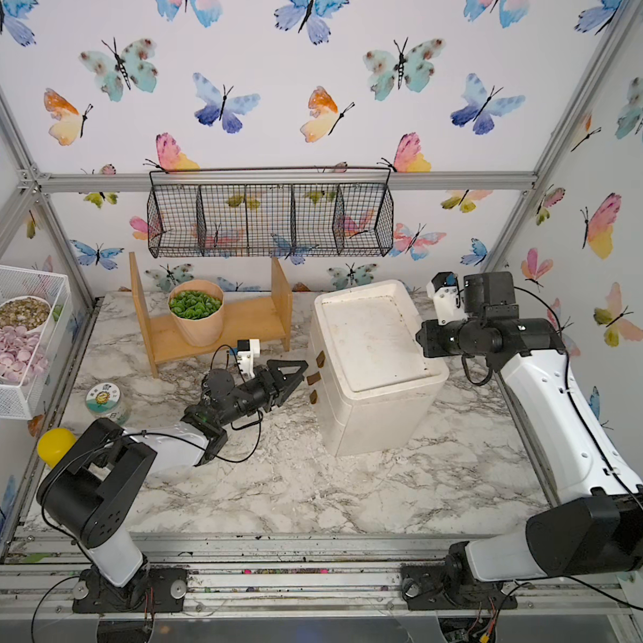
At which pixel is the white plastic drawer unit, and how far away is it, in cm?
(378, 394), 73.1 cm
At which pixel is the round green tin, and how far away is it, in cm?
(102, 398), 92.1 cm
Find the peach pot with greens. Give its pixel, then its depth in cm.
(196, 306), 93.8 cm
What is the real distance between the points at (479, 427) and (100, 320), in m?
1.06
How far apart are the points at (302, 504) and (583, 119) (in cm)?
98.9
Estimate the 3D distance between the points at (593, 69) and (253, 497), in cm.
108.0
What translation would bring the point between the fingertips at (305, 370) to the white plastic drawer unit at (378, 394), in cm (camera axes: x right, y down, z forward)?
12.4, 3.7, -7.4
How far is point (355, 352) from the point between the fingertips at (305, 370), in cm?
10.7
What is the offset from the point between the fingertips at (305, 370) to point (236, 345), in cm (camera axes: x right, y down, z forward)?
-13.8, -4.9, 0.5
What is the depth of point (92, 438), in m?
0.51
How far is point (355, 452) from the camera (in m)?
0.93
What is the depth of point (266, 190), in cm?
95.4
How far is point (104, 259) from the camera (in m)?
1.16
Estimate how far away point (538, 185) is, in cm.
94.5
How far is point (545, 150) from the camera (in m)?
0.91
